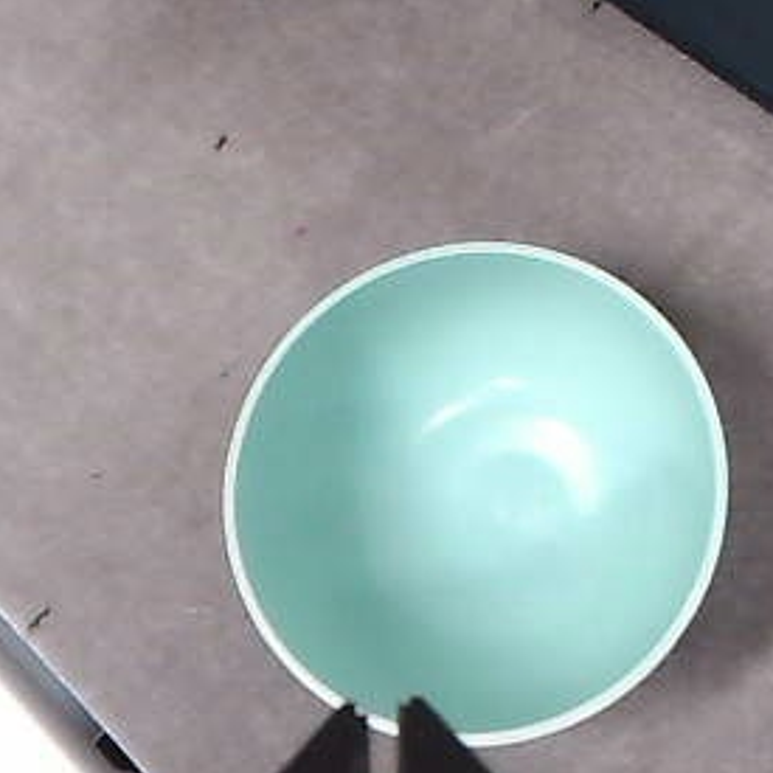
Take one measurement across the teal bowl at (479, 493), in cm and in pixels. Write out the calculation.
Physical size ≈ 11.6 cm
Edges: (239, 420), (717, 555)
Size in the image = √((717 − 239)² + (555 − 420)²) = 497 px
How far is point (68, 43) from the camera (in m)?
0.428
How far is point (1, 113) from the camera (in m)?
0.429
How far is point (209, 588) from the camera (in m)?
0.367
